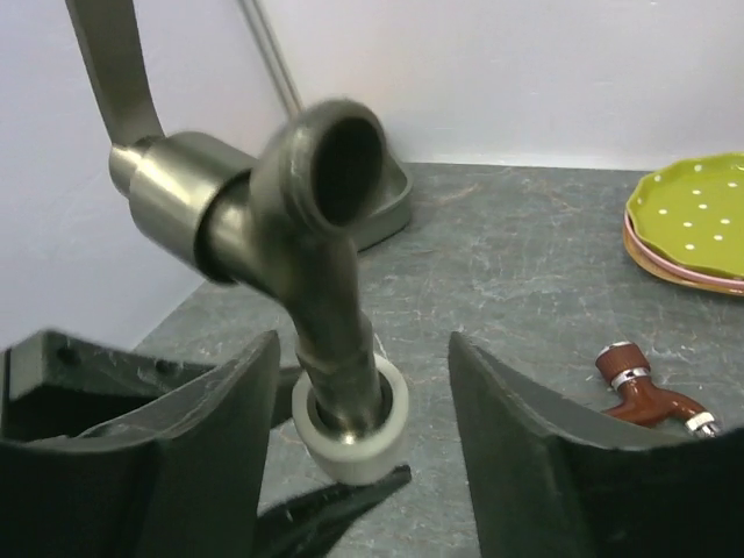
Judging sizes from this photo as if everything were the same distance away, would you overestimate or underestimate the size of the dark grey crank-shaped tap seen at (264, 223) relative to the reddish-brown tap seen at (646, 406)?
overestimate
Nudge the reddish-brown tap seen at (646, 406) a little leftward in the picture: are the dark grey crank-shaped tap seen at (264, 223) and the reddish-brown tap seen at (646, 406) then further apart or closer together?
closer together
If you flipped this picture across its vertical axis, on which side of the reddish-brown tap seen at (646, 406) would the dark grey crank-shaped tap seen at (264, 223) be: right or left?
right
